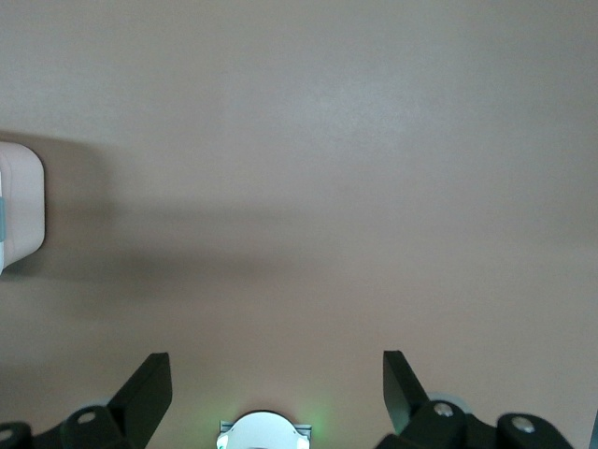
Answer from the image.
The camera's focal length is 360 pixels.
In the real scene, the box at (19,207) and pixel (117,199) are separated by six inches, point to point.
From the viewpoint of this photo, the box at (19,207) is twenty-two inches away.
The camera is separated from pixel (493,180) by twenty-five inches.
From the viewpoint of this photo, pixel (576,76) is twenty-four inches away.
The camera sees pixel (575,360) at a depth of twenty-eight inches.
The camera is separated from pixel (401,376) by five inches.
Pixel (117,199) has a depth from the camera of twenty-five inches.
